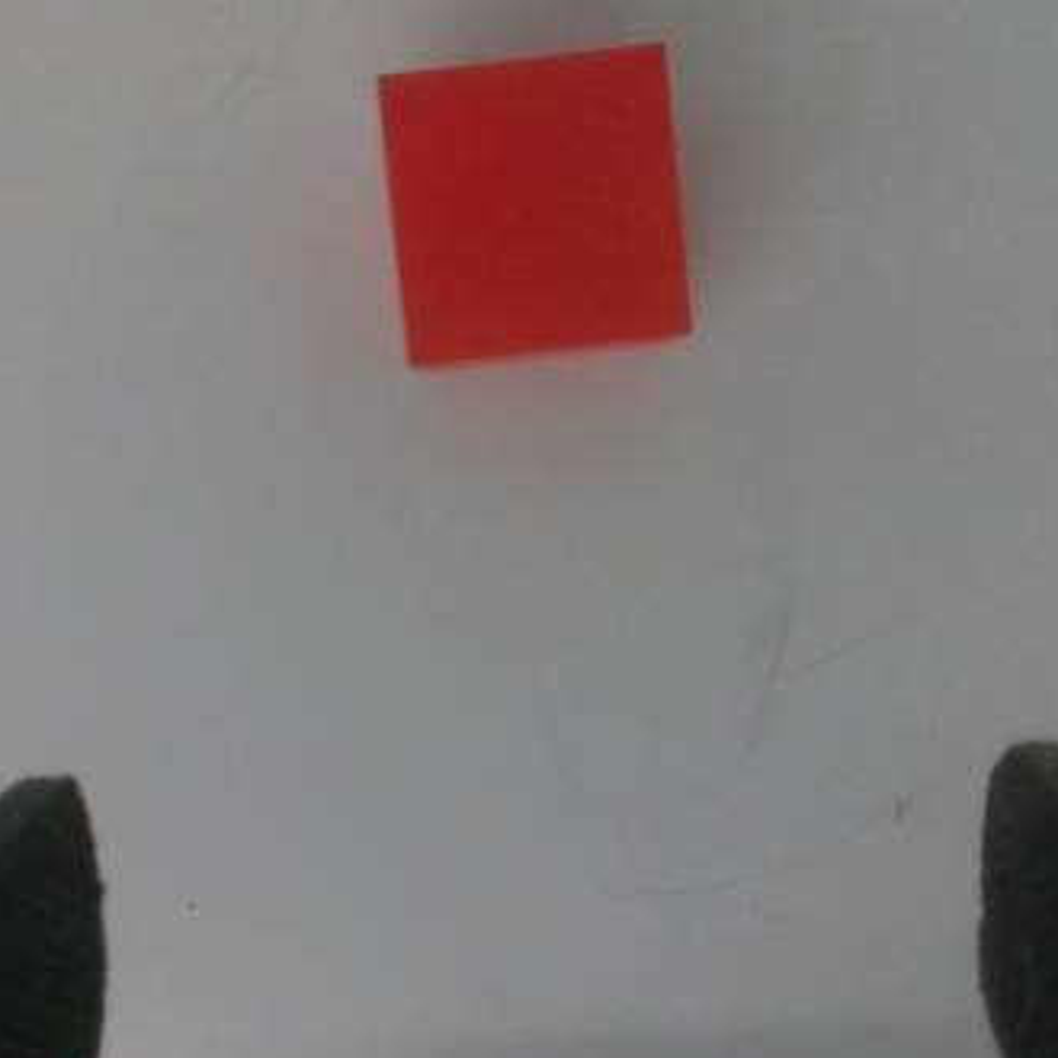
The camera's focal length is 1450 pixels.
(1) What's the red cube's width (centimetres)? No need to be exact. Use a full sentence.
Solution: For the red cube, the width is 5 centimetres.
